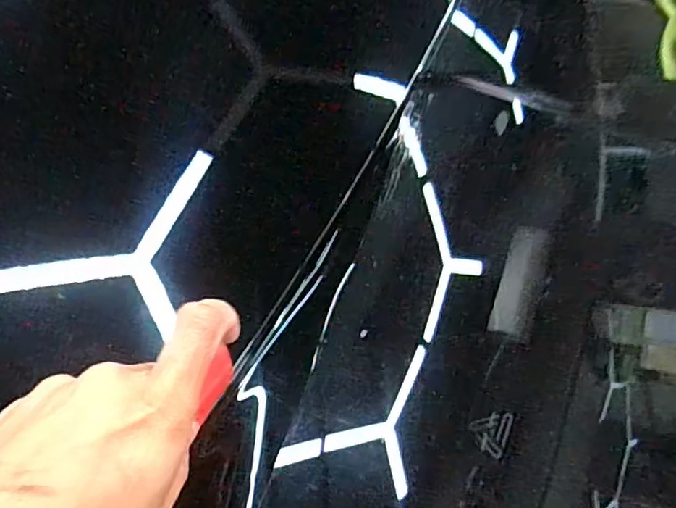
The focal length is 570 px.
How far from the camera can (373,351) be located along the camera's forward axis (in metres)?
0.908

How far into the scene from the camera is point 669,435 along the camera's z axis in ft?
4.242

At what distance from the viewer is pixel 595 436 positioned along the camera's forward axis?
147.0 cm

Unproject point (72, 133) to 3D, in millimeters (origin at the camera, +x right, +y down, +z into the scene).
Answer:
(-397, -177, 841)

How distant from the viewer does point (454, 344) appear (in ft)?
4.617

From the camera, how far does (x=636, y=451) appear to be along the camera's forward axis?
137.2 cm

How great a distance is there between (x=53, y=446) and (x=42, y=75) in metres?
0.790

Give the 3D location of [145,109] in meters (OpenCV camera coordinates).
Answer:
(-0.299, -0.221, 0.883)

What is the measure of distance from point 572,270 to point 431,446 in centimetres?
55.3

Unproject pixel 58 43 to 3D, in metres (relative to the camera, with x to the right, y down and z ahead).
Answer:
(-0.405, -0.301, 0.823)

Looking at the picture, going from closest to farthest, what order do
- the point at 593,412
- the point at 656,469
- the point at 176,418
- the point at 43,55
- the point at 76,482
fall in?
the point at 76,482 → the point at 176,418 → the point at 43,55 → the point at 656,469 → the point at 593,412

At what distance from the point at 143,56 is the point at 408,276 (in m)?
0.536

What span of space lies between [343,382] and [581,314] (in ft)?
2.666

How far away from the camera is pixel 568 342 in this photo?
1.464 m

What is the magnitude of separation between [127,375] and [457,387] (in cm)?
131.3

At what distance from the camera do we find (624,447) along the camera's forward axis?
1.399 metres

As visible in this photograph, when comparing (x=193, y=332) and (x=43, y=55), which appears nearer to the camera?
(x=193, y=332)

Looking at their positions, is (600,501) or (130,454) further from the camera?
(600,501)

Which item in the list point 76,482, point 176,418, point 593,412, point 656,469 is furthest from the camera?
point 593,412

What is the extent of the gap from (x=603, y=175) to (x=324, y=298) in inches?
31.68

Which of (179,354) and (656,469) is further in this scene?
(656,469)

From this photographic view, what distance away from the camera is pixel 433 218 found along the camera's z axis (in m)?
1.009

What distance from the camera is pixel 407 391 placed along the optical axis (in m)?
0.874
